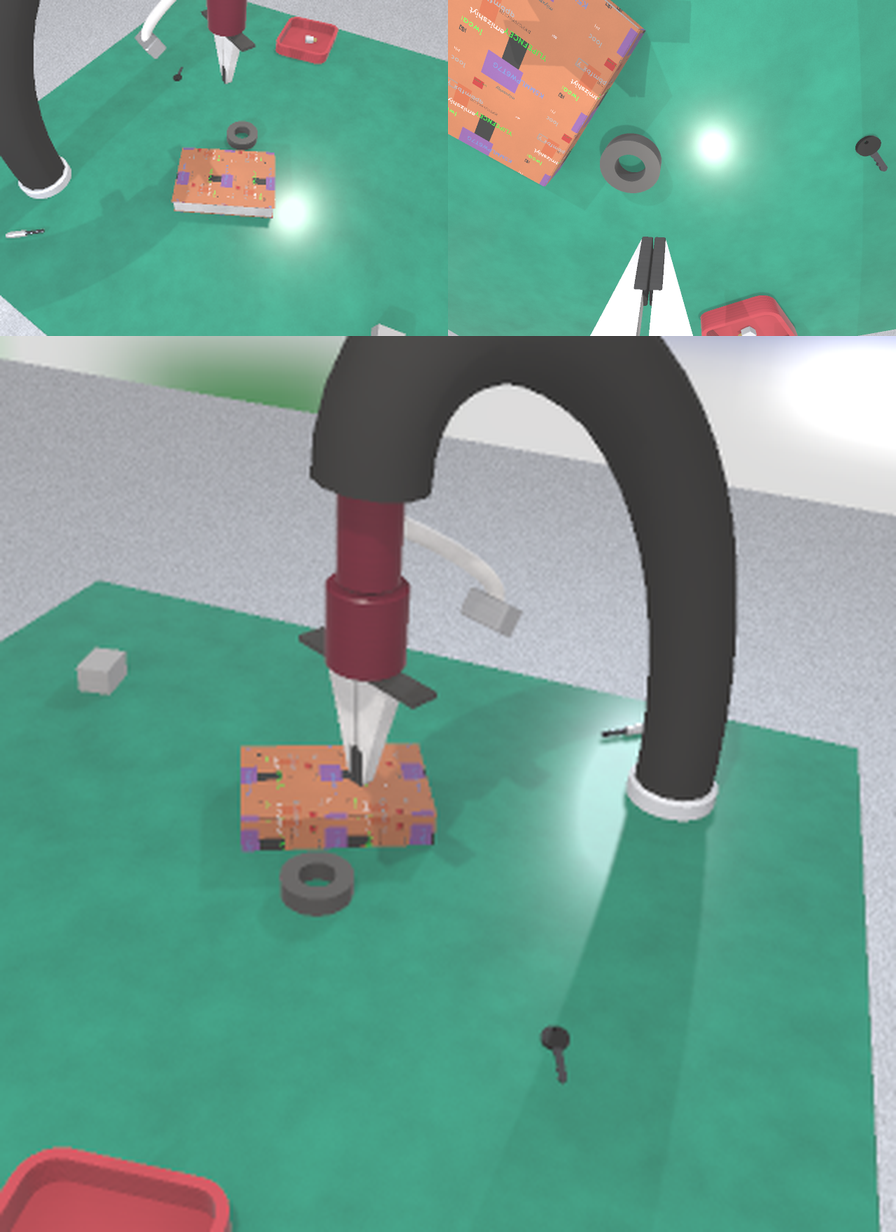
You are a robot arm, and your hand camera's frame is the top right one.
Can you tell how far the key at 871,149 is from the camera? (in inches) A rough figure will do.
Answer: approx. 10 in
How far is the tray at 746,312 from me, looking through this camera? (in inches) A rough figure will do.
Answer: approx. 14 in
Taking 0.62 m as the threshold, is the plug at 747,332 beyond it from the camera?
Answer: no
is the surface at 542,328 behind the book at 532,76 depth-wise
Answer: yes
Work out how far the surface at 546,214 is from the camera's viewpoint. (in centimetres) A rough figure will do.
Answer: approx. 31 cm
